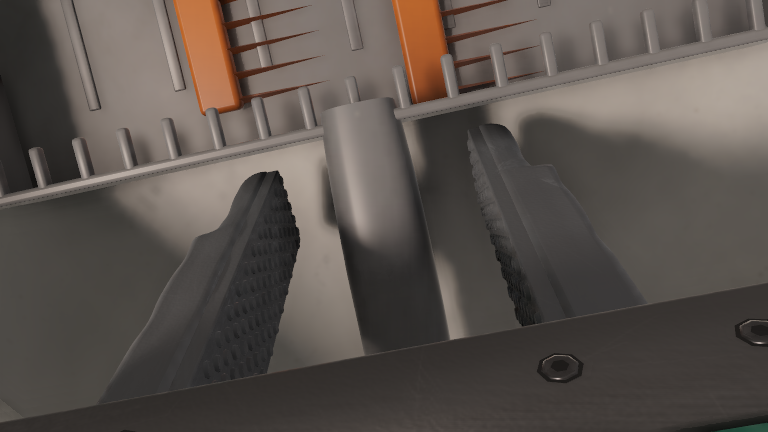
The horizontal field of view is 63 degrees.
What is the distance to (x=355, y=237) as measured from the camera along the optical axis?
16.0cm

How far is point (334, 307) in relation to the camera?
21.9cm

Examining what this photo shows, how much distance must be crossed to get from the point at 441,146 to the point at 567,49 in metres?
0.05

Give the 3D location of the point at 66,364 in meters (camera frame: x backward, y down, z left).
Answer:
(-0.229, 0.054, 0.115)

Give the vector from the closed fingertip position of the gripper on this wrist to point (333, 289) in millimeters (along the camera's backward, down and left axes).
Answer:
(-32, 34, 16)

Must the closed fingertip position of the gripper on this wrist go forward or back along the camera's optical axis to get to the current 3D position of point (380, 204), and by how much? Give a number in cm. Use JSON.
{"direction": "back", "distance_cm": 2.7}

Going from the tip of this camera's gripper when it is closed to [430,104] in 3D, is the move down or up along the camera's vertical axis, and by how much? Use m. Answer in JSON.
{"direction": "up", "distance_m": 0.020}

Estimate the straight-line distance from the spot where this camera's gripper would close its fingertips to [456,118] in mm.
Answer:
40

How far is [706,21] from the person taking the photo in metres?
0.15

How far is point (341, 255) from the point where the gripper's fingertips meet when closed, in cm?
4.0

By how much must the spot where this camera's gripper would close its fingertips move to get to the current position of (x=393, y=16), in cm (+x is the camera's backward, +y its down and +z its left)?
(-1.5, -5.5, -0.4)

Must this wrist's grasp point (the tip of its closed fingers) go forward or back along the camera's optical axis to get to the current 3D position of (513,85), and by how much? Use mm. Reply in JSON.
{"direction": "back", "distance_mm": 28}

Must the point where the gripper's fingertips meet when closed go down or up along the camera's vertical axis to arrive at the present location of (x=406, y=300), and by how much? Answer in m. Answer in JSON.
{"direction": "down", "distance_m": 0.030}

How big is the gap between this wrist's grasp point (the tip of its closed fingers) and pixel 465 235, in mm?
42

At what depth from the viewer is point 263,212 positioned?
0.16 metres

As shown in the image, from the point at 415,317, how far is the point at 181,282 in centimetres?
5.9

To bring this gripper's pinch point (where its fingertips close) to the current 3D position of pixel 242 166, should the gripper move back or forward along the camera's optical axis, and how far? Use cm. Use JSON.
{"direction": "forward", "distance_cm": 2.9}

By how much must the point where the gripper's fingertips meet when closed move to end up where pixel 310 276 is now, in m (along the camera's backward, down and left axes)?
(-0.032, 0.029, 0.024)

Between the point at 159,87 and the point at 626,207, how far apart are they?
159 mm

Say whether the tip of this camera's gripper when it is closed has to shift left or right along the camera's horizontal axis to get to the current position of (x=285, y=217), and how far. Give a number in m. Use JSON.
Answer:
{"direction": "left", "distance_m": 0.027}
